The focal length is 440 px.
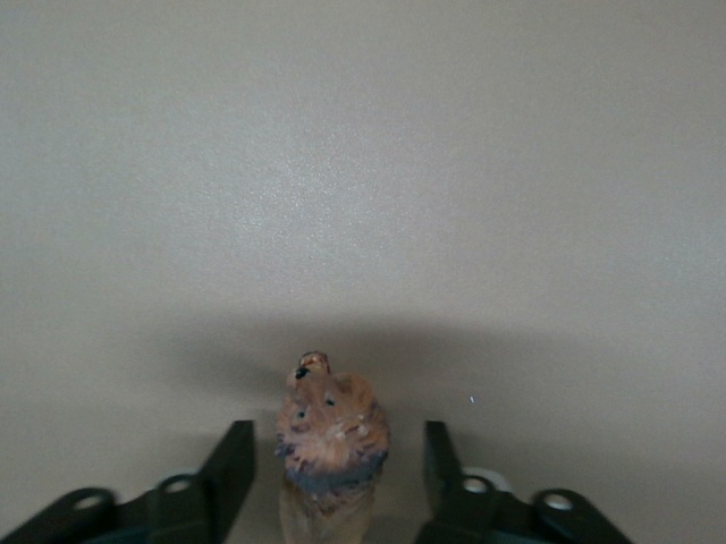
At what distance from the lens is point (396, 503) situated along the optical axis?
183mm

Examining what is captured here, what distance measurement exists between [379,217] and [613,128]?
106 mm

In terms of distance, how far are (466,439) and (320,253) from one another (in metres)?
0.10

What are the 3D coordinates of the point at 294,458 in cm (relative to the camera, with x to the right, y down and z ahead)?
(-1.9, 4.9, 11.7)

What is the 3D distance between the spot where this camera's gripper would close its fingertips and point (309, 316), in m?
0.05

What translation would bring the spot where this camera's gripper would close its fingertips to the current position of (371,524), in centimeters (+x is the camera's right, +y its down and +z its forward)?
(1.2, 4.1, 1.8)

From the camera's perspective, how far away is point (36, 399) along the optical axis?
7.02 inches

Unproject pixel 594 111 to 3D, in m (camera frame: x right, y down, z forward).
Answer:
(0.096, -0.070, 0.183)

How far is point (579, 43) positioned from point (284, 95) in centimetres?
12.5

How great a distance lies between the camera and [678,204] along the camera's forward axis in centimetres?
18.6

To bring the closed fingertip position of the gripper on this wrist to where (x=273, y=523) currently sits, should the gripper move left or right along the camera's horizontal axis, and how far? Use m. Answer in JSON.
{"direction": "left", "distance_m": 0.028}

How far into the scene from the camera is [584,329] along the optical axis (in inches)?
7.30

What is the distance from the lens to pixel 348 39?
17.9cm

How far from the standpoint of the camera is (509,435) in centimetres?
18.5

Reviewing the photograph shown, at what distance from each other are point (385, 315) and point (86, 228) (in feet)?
0.42

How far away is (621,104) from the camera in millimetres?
184

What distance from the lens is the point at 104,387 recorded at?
0.18m

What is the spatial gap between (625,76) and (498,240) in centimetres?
8.8

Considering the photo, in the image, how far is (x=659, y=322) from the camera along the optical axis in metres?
0.19

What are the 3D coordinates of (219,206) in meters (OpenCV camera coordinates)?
(-0.060, -0.029, 0.179)

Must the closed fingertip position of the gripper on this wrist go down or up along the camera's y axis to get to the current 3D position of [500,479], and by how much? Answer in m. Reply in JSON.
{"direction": "down", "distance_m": 0.020}

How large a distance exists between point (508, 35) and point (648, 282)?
0.393 ft
